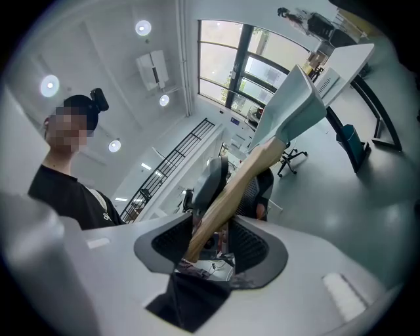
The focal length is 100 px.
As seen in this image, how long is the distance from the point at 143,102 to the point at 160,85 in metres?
1.368

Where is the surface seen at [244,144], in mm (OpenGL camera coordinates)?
(1784, 1165, -5056)

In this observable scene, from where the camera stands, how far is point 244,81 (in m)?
2.961

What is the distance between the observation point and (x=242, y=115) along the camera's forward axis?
429.4 centimetres

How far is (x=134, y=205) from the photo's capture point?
4249 mm

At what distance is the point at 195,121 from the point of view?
557.6 centimetres

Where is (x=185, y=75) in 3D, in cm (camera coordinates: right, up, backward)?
(-111.1, 401.2, -342.2)

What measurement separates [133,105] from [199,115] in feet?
12.112

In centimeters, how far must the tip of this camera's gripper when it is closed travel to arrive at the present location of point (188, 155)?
476.5

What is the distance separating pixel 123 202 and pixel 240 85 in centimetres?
1012.4

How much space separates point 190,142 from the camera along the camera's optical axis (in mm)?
5092

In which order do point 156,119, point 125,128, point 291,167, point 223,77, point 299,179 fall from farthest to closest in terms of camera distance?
point 156,119, point 125,128, point 223,77, point 291,167, point 299,179

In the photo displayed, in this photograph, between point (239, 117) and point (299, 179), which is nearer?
point (299, 179)

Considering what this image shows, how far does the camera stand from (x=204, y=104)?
4746 mm

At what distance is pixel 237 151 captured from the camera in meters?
5.565

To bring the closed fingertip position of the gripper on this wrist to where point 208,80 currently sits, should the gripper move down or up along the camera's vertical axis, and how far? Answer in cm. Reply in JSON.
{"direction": "up", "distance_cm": 394.3}

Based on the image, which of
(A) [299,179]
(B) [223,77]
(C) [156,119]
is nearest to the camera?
(A) [299,179]

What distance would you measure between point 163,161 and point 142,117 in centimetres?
266.8

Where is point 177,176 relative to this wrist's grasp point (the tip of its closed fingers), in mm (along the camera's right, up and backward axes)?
(-1533, -433, -4377)

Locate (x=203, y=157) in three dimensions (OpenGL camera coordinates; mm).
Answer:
(-410, 492, -5551)

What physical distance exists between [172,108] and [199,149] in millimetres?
3289

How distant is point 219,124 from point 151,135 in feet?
13.244

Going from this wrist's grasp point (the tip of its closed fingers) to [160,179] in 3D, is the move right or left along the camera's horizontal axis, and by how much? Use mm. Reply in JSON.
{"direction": "left", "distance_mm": 2503}

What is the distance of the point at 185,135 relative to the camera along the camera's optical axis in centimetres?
525.3

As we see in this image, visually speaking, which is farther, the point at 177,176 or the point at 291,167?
the point at 177,176

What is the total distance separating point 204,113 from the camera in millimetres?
5301
